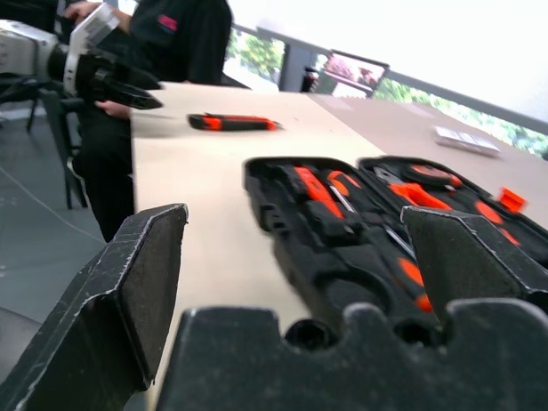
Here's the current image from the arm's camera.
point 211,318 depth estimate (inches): 1.9
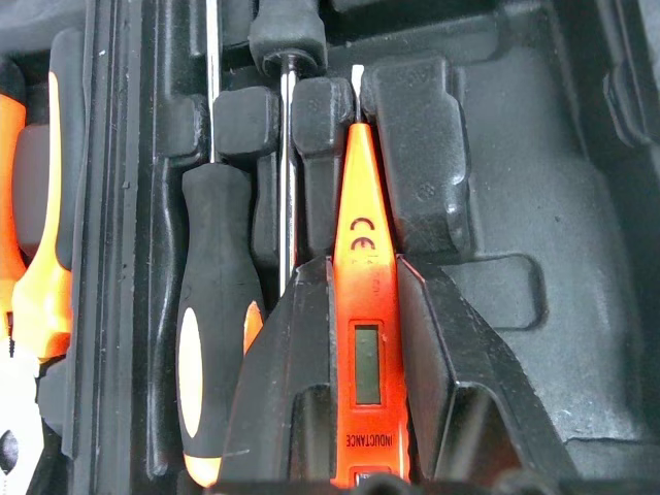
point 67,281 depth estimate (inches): 4.4
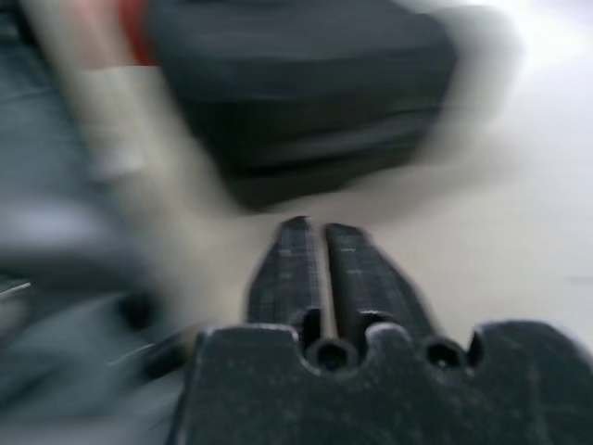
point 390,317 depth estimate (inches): 2.6
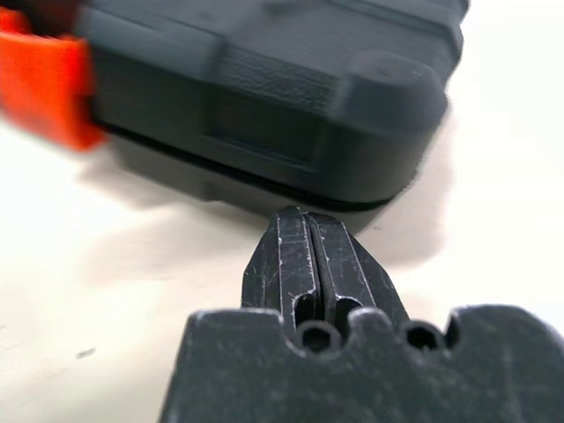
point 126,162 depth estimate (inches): 5.3
